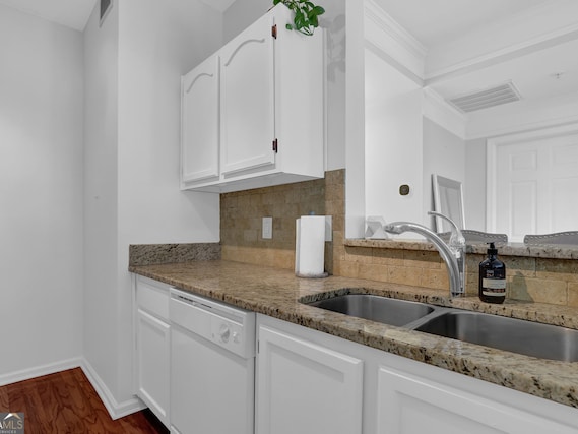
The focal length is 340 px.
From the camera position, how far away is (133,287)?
202 cm

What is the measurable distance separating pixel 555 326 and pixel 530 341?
3.0 inches

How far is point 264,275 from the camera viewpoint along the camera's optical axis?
1720 mm

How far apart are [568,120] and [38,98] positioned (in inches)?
172

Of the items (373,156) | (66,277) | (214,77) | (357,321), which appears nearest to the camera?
(357,321)

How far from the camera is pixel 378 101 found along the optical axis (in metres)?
3.13

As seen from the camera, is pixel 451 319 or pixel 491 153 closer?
pixel 451 319

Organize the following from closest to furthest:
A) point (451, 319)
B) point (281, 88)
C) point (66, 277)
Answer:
point (451, 319)
point (281, 88)
point (66, 277)

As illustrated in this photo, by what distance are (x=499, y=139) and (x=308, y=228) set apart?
9.26ft

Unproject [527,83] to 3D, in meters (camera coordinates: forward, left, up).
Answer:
(3.06, -2.13, 1.19)

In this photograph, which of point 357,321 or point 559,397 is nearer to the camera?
point 559,397

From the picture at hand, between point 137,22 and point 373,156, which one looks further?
point 373,156

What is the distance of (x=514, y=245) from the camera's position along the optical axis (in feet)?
3.91

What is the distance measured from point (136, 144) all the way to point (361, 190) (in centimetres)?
137

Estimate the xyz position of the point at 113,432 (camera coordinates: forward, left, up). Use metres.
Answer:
(1.81, 0.94, -1.16)

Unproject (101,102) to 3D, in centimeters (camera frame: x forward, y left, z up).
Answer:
(227, 126, 77)

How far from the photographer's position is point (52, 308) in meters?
2.53

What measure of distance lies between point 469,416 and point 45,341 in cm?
288

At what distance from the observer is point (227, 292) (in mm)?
1283

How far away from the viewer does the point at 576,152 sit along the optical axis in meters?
3.05

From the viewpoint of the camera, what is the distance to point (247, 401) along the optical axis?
118 cm

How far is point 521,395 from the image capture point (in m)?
0.61

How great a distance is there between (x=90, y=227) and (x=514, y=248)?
8.45 feet
